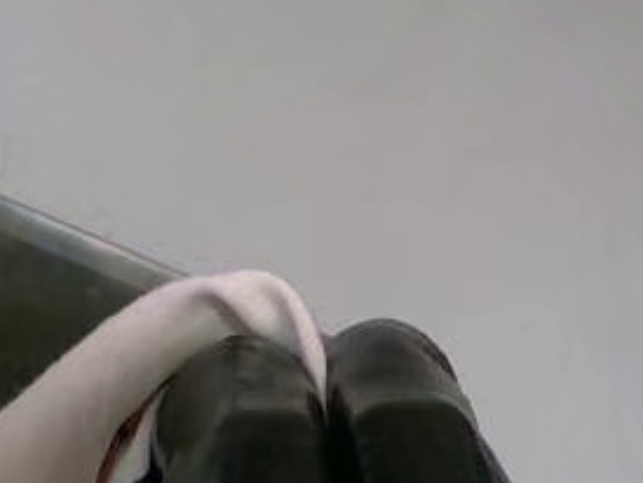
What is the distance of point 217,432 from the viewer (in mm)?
70

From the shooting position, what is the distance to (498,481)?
0.223 feet

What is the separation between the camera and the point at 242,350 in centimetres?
8.9

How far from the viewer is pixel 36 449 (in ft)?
0.278

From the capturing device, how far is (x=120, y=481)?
8.7cm

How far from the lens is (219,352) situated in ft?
0.293

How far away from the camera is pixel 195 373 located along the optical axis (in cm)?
8.7
